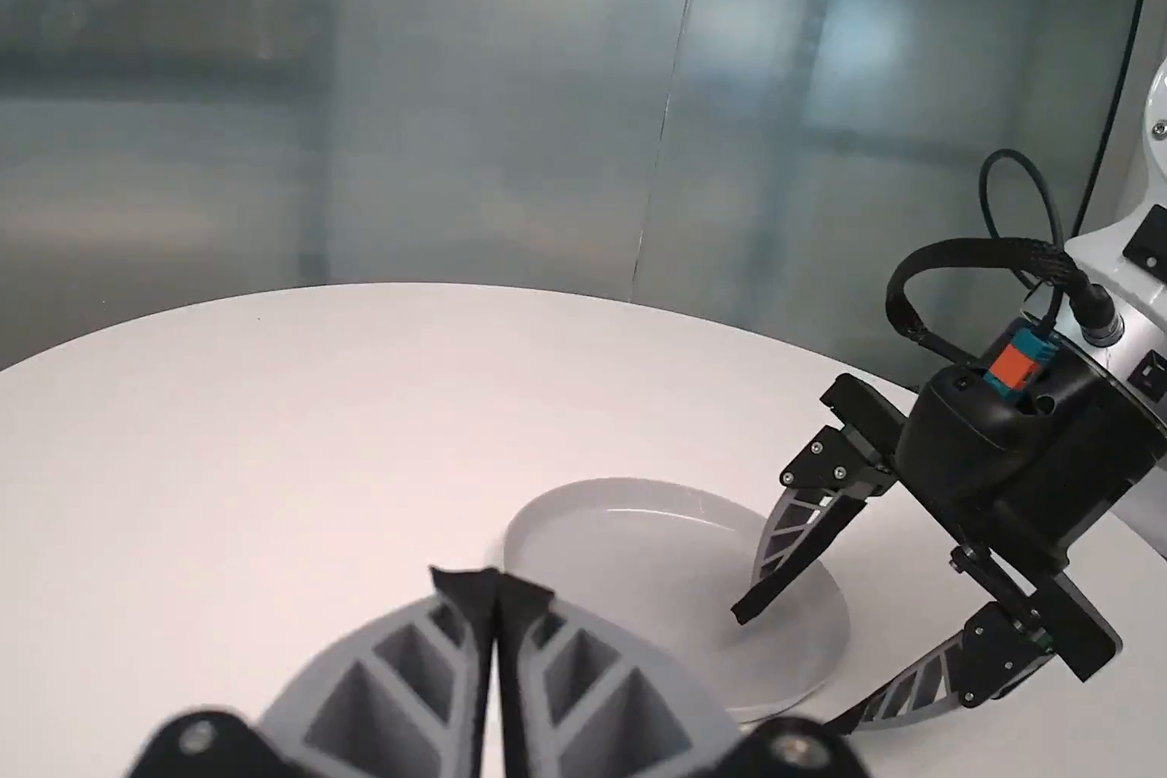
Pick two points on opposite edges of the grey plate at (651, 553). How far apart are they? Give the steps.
Actual span ≈ 18.4 cm
Opposite edges: (552, 490), (831, 672)
Span in the image = sqrt((831 - 552)^2 + (672 - 490)^2) = 333 px
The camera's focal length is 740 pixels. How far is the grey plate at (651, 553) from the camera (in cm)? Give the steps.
Distance = focal length * actual span / span in the image = 740 * 18.4 / 333 = 40.9 cm
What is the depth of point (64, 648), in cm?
31.2
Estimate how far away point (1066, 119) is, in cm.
145.4
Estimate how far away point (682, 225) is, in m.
1.110
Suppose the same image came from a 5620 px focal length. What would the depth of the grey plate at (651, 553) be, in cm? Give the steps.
Distance = focal length * actual span / span in the image = 5620 * 18.4 / 333 = 310.5 cm
